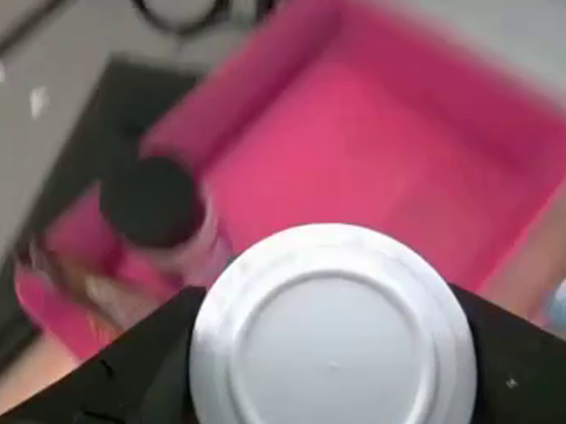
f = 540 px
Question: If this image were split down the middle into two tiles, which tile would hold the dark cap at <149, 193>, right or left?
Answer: Left.

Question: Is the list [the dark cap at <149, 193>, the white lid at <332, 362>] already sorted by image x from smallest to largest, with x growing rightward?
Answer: Yes.

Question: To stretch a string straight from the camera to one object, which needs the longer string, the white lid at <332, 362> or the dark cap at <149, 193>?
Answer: The dark cap.

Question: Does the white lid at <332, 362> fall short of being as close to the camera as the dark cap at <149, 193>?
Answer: No.

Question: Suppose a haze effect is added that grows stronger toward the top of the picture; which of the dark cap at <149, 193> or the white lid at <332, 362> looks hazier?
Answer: The dark cap.

